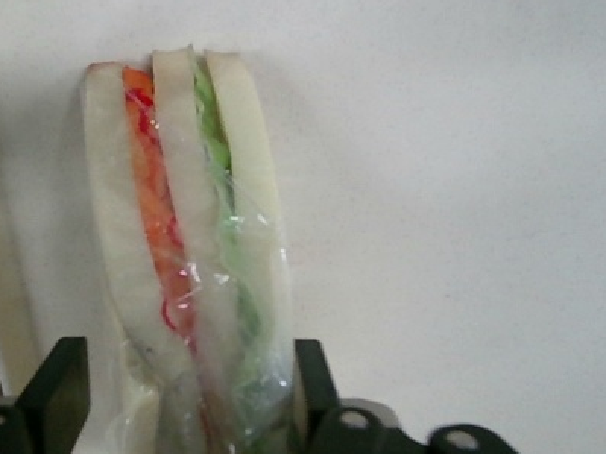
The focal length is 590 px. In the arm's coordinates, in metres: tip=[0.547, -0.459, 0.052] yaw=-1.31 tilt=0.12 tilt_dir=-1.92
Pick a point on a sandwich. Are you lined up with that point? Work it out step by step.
Sandwich: pixel (196, 258)
Where the gripper would land: (192, 363)
Offset right in the picture ≈ 0.001 m
Offset up in the picture ≈ 0.039 m
Picture right, in the arm's axes = (cos(yaw), sin(yaw)) = (cos(-1.31), sin(-1.31)) = (0.258, -0.966)
Picture up, in the arm's axes = (-sin(yaw), cos(yaw)) = (0.966, 0.258)
Move = offset right × picture right + offset up × picture up = 0.001 × (0.258, -0.966) + 0.039 × (0.966, 0.258) = (0.038, 0.009) m
Goal = tip + move = (0.547, -0.459) + (0.038, 0.009) = (0.585, -0.450) m
Length of the move = √(0.038² + 0.009²) = 0.039 m
Lined up (within 0.02 m)? 0.039 ≥ 0.02, so no
